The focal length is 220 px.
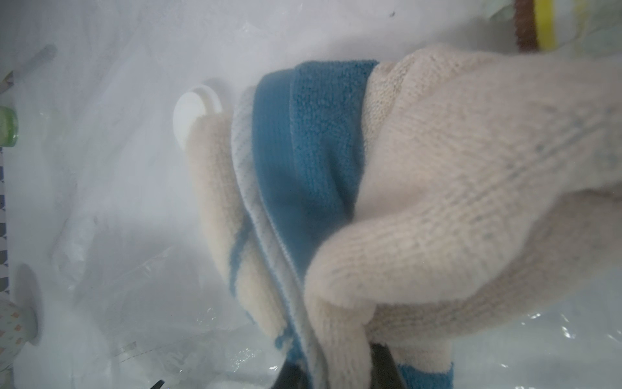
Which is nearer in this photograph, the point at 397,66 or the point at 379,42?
the point at 397,66

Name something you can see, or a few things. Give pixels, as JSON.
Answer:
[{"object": "vacuum bag", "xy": [152, 319]}, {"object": "folded towel", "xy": [437, 175]}]

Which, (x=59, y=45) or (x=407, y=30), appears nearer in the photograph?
(x=407, y=30)

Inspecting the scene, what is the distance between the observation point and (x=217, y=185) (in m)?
0.080

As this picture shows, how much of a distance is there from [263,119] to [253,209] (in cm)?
3.1

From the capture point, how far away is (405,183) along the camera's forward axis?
6.6cm

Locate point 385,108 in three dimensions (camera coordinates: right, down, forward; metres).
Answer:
(0.026, -0.030, 0.078)

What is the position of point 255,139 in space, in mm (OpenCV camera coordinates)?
(-21, -19, 80)

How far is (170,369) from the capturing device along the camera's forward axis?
20.4 centimetres

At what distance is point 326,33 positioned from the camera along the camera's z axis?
0.128 metres

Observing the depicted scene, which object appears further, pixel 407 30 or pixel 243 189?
pixel 407 30

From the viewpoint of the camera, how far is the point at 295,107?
0.078 meters

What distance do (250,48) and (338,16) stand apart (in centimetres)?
6.3

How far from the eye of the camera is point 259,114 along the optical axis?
3.19 inches

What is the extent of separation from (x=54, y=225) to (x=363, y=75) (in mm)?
437

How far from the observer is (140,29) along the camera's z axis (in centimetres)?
20.4

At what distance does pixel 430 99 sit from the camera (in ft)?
0.216

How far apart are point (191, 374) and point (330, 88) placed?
0.243 metres
